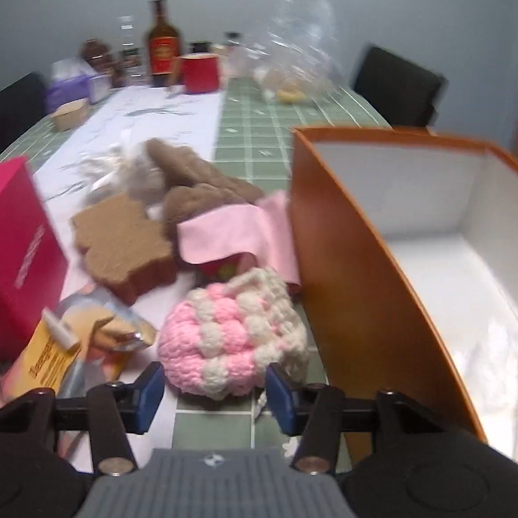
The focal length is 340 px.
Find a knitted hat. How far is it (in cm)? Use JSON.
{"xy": [219, 341], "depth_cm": 18.8}
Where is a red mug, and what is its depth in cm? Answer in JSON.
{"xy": [199, 67], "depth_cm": 62.4}
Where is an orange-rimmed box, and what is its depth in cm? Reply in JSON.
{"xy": [425, 236], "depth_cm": 29.5}
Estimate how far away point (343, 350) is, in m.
0.176
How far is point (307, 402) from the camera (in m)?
0.097
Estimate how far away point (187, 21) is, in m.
0.748
